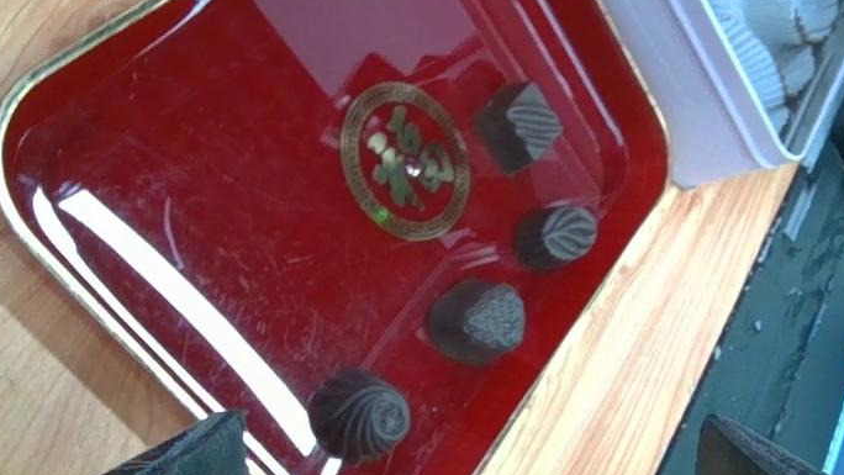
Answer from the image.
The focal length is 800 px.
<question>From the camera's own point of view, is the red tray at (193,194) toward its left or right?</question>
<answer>Left</answer>
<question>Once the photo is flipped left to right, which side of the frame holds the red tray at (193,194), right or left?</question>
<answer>Right</answer>
